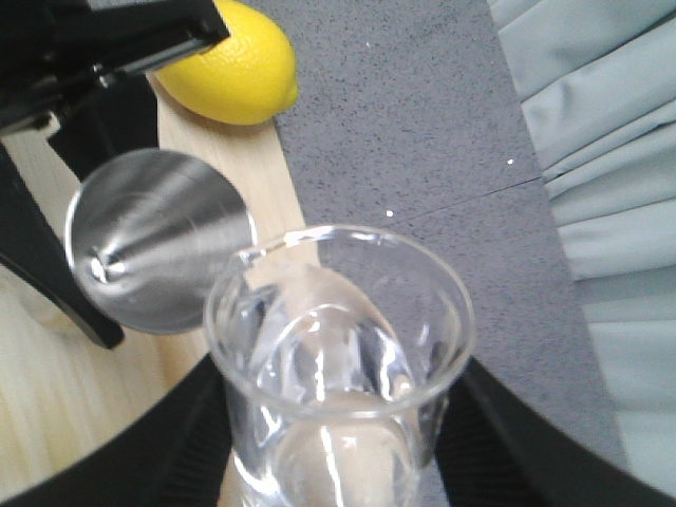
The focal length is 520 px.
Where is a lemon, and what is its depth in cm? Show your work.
Position in the image: (238, 83)
Edge pixels: (203, 114), (276, 24)
Apparent span = √((276 − 203)² + (114 − 24)²) = 116 px
Actual span ≈ 6.3 cm
Distance = focal length × actual span ÷ apparent span = 520 × 6.3 ÷ 116 = 28.2 cm
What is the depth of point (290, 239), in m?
0.115
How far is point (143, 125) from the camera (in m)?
0.156
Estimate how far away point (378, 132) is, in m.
0.430
